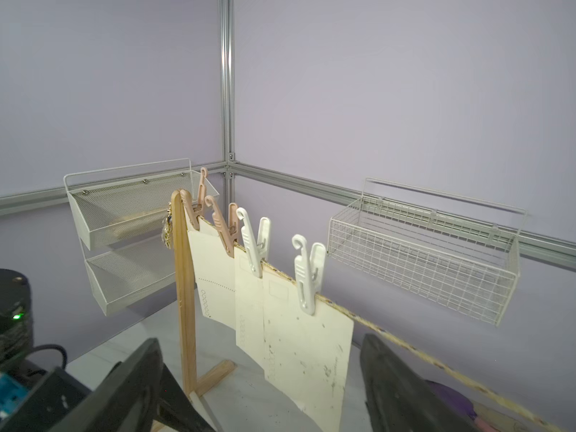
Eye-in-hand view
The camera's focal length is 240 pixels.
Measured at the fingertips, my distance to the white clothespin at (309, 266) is 10.2 centimeters.
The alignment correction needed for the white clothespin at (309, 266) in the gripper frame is 3.9 centimeters right and 3.2 centimeters down.
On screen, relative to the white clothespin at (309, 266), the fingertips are lower.
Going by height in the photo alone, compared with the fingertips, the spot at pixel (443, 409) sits lower.
